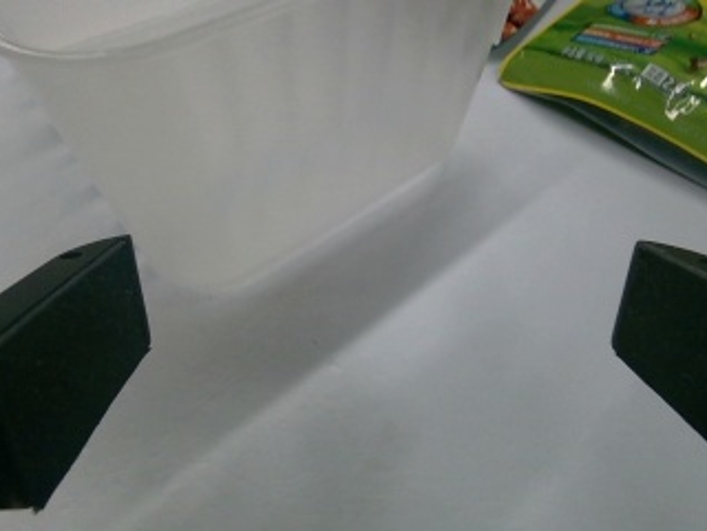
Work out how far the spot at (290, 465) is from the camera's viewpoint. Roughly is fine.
Roughly 5 inches.
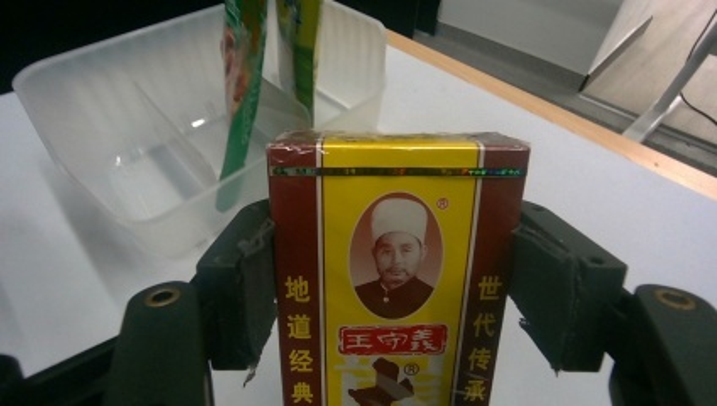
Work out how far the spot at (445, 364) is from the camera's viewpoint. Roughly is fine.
Roughly 4 inches.
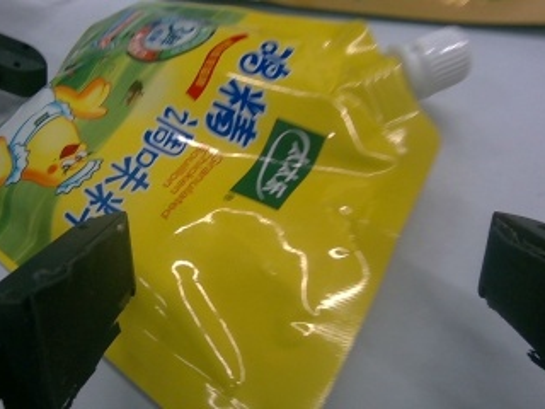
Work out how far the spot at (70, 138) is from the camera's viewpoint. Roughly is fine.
Roughly 6 inches.
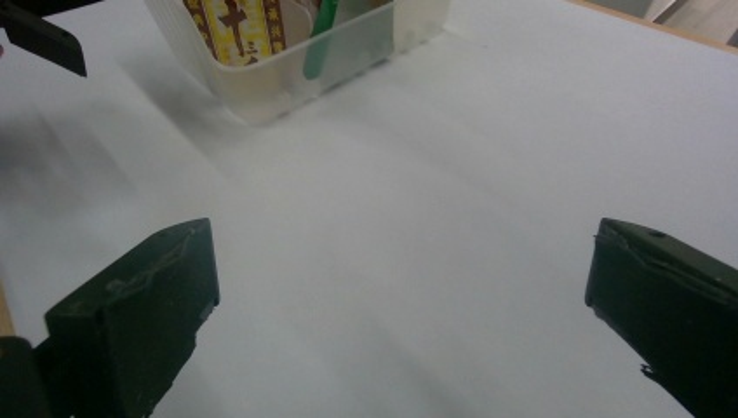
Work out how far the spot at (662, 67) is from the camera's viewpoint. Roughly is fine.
Roughly 12 inches.
